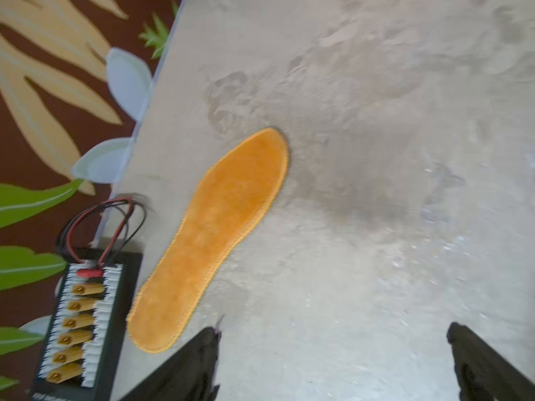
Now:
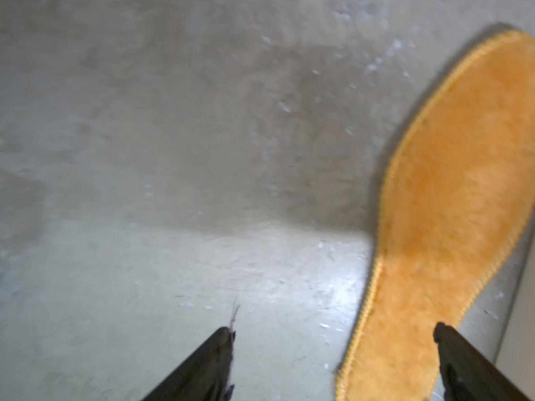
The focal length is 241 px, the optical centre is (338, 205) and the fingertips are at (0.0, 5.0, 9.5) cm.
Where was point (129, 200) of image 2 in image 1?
[295, 307]
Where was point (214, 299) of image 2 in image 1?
[334, 388]
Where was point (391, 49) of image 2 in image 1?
[457, 240]
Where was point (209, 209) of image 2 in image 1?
[342, 320]
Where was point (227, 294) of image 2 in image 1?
[343, 385]
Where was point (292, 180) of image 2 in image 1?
[396, 307]
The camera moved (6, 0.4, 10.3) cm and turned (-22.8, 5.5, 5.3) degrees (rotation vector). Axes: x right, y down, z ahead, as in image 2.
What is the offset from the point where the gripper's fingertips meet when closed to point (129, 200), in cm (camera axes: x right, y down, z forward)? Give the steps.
Same point in image 1: (295, 307)
Lens distortion: small
Corrected for the turn = (295, 307) rotated by (22.8, -5.5, -5.3) degrees = (280, 211)
Disparity in x = 280 - 129 = 151 px
Pixels from centre = 280 - 338 = -58 px
Depth = (focal length * move right - pixels from centre * move ahead) / disparity = (241 * 6 - (-58) * 10.3) / 151 = (1446 - (-597.4)) / 151 = 2043.4 / 151 = 13.5 cm
Right of the camera = (x - centre x) * depth / focal length = (129 - 338) * 13.5 / 241 = -11.7 cm
Down from the camera = (y - centre y) * depth / focal length = (200 - 205) * 13.5 / 241 = -0.3 cm
From the fingertips = (right, down, depth) - fingertips = (-11.7, -0.3, 13.5) - (0.0, 5.0, 9.5) = (-11.7, -5.3, 4.0) cm
If I closed now, would that point be between the fingertips? no
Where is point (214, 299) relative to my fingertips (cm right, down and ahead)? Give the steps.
Same point in image 1: (334, 388)
Lens distortion: small
Corrected for the turn = (334, 388) rotated by (22.8, -5.5, -5.3) degrees = (323, 268)
Disparity in x = 323 - 214 = 109 px
Pixels from centre = 323 - 338 = -15 px
Depth = (focal length * move right - pixels from centre * move ahead) / disparity = (241 * 6 - (-15) * 10.3) / 109 = (1446 - (-154.5)) / 109 = 1600.5 / 109 = 14.7 cm
Right of the camera ~ -7.6 cm
Down from the camera ~ 5.4 cm
From the fingertips = (right, down, depth) - fingertips = (-7.6, 5.4, 14.7) - (0.0, 5.0, 9.5) = (-7.6, 0.4, 5.2) cm
If I closed now, would that point be between the fingertips? no
